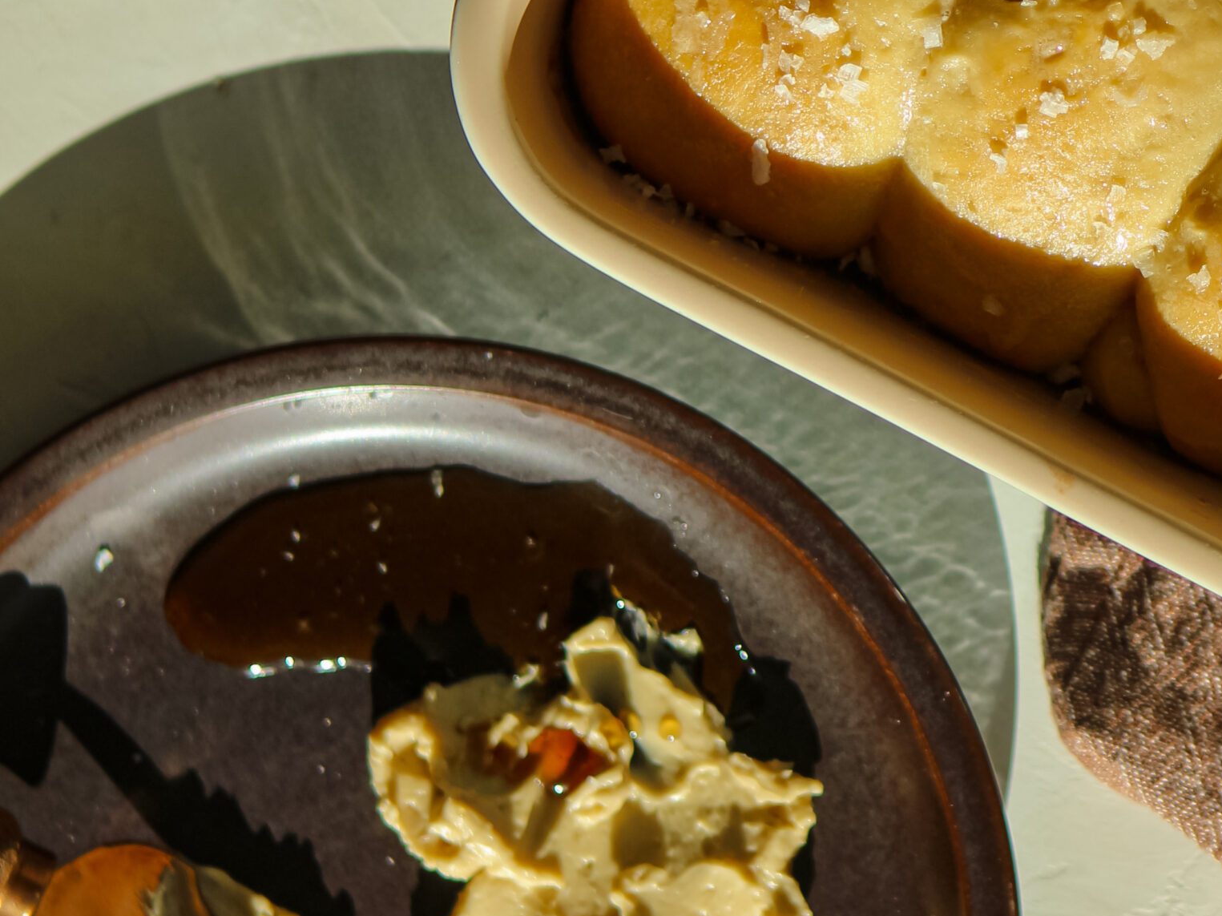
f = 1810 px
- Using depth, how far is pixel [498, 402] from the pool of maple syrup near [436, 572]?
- 4.1 centimeters
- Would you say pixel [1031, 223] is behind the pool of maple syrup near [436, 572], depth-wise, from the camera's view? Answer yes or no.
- no
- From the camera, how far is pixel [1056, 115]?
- 29.9 centimeters
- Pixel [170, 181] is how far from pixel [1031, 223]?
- 18.8 centimeters
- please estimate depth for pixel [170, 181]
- 38.4 centimeters
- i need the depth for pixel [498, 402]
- 35.5 centimeters
